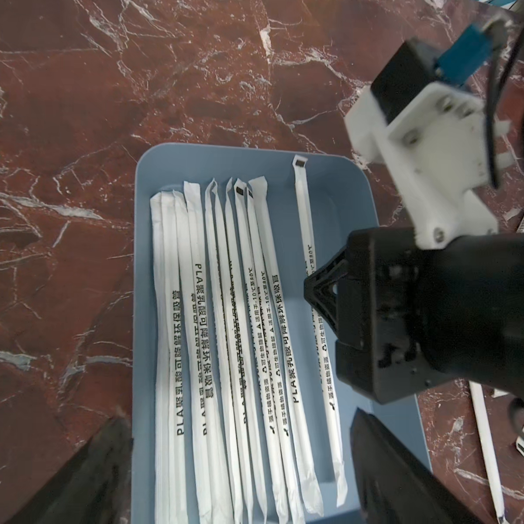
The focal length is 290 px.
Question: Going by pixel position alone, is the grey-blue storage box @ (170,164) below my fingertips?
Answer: No

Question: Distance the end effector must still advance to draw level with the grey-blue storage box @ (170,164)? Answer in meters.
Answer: 0.17 meters

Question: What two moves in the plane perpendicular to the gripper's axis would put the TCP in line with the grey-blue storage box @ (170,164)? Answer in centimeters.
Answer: Left: 5 centimeters, then up: 5 centimeters

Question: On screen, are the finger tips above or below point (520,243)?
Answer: Below

